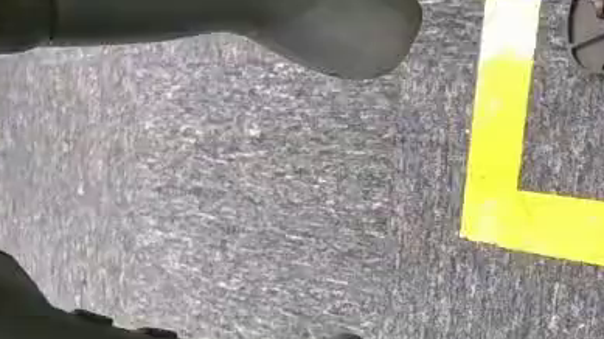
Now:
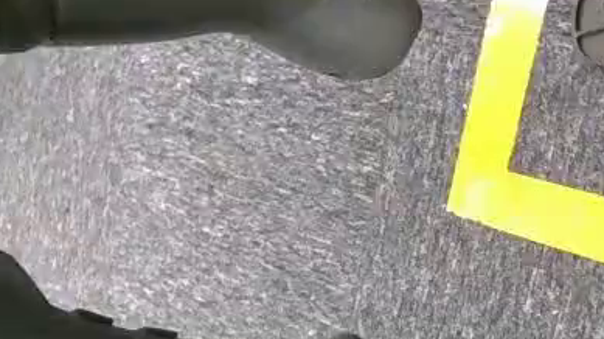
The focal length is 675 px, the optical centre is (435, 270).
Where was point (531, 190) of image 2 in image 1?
[544, 206]
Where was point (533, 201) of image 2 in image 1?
[546, 217]
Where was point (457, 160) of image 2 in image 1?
[465, 186]
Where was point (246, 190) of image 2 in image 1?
[258, 241]
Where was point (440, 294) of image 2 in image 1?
[462, 322]
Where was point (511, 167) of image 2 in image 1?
[521, 185]
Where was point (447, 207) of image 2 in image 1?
[461, 234]
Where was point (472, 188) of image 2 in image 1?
[484, 212]
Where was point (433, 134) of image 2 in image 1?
[439, 163]
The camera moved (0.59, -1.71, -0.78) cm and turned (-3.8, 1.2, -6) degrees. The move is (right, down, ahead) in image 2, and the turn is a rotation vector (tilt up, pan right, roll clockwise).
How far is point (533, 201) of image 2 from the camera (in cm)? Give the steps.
In image 1: (546, 217)
Lens distortion: small
With the camera's turn undone = (546, 217) rotated by (3.8, -1.2, 6) degrees = (540, 183)
Shift in y = 183 - 201 = -18 px
Pixels from centre = 183 - 270 = -87 px
Depth = (focal length × move down - pixels from centre × move ahead) / shift = (675 × (-1.71) - (-87) × (-0.78)) / (-18) = (-1154.25 - 67.86) / (-18) = -1222.11 / (-18) = 67.9 cm
